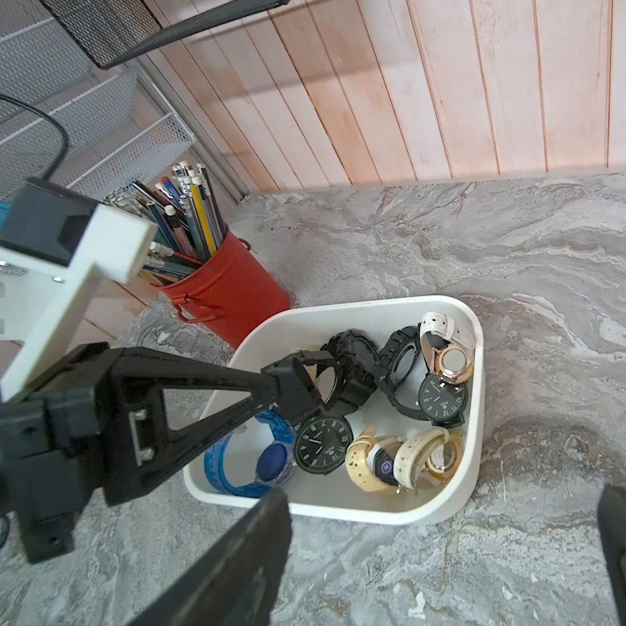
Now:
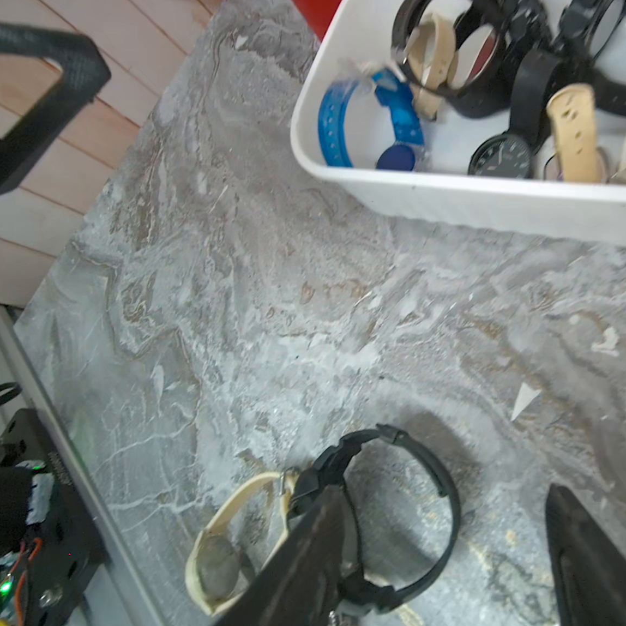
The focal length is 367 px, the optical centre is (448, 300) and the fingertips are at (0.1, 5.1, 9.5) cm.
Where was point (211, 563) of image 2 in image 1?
out of view
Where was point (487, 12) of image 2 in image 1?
[331, 360]
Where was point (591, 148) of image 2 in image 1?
[371, 479]
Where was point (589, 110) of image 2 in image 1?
[364, 460]
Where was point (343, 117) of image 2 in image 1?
[222, 456]
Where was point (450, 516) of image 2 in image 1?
out of view
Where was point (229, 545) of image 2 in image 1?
out of view
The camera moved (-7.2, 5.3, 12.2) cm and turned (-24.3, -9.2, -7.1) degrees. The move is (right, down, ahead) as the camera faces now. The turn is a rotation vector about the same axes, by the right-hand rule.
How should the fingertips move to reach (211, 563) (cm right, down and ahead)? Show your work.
Match in image 1: out of view, so can't triangulate
Depth ≈ 20.6 cm
Right of the camera ≈ -13.3 cm
Down from the camera ≈ 13.8 cm
From the fingertips = (right, down, depth) - fingertips = (-13.3, 13.8, 20.6) - (0.1, 5.1, 9.5) = (-13.4, 8.7, 11.1) cm
Would the fingertips close on that exact spot? no
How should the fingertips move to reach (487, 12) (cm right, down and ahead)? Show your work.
Match in image 1: (331, 360)
Lens distortion: small, but non-square pixels can throw off triangulation
Depth ≈ 20.0 cm
Right of the camera ≈ 2.2 cm
Down from the camera ≈ -14.7 cm
From the fingertips = (right, down, depth) - fingertips = (2.2, -14.7, 20.0) - (0.1, 5.1, 9.5) = (2.1, -19.8, 10.5) cm
Would the fingertips close on that exact spot? no
